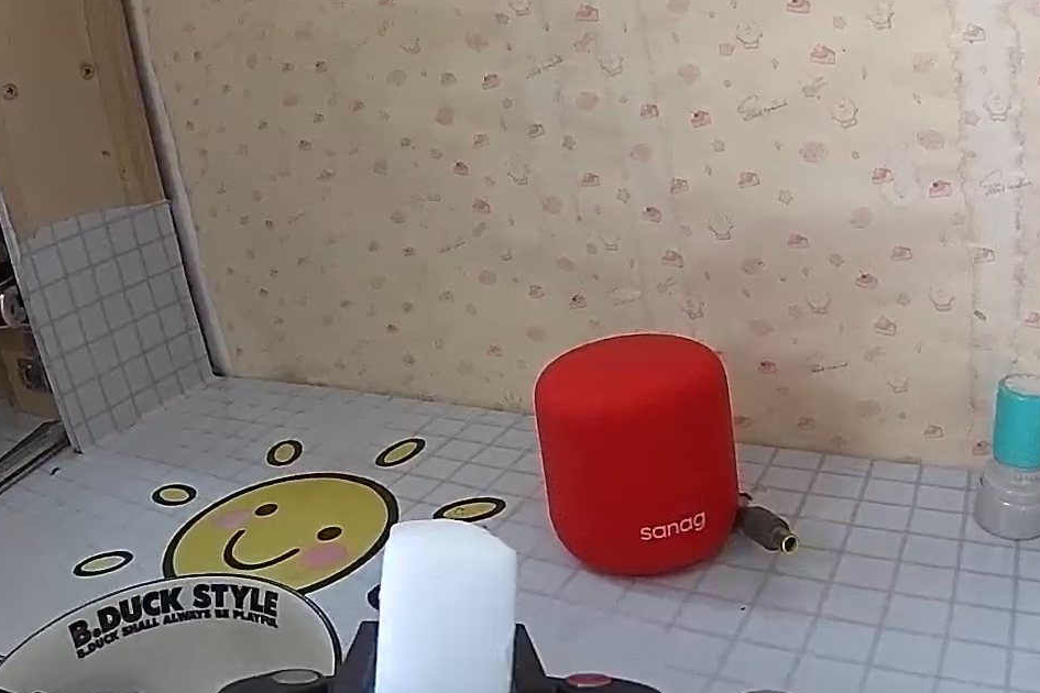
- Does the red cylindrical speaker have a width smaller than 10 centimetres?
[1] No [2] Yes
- [2]
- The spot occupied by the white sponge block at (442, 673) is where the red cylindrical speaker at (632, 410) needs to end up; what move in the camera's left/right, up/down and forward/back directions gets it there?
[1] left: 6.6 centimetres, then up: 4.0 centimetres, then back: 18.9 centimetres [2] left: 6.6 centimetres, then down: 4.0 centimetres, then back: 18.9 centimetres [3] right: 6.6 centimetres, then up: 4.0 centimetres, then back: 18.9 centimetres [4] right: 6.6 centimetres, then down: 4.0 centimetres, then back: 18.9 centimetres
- [2]
